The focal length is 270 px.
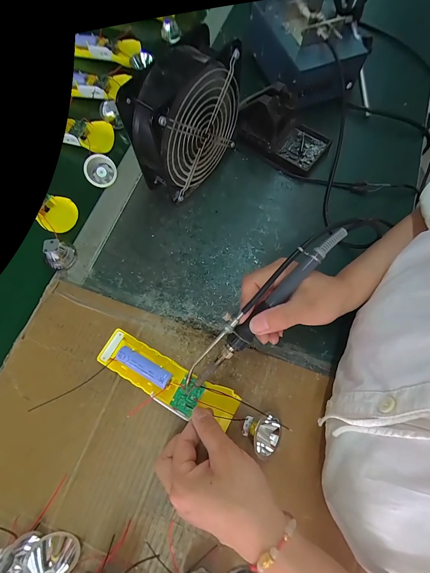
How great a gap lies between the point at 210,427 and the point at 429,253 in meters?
0.236

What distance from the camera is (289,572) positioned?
17.8cm

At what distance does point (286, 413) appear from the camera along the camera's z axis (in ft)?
0.986

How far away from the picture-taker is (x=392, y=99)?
48.3cm

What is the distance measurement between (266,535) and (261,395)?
0.130m

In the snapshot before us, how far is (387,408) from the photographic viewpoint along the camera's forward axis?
0.638 ft

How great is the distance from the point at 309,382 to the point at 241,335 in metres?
0.120

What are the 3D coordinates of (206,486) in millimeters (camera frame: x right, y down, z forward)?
(-7, 153, 209)

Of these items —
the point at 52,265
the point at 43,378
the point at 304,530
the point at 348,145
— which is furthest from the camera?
the point at 348,145

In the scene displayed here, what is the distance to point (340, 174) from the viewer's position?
1.887 feet

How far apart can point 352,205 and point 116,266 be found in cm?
35.2

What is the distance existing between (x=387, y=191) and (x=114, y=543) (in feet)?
1.719

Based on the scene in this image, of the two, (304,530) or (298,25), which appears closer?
(304,530)

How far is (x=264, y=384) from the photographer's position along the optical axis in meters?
0.310

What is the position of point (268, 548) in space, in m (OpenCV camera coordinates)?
(0.036, 0.178, 0.185)

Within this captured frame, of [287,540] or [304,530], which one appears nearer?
[287,540]

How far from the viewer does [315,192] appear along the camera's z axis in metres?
0.399

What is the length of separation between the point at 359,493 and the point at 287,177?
368 millimetres

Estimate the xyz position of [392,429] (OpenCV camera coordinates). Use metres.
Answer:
(0.121, 0.098, 0.186)

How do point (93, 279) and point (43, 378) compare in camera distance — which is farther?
point (93, 279)

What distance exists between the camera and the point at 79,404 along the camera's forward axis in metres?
0.302

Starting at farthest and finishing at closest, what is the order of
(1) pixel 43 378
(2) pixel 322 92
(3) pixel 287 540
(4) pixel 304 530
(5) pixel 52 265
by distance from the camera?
(2) pixel 322 92
(5) pixel 52 265
(1) pixel 43 378
(4) pixel 304 530
(3) pixel 287 540

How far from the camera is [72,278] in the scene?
34.8 centimetres
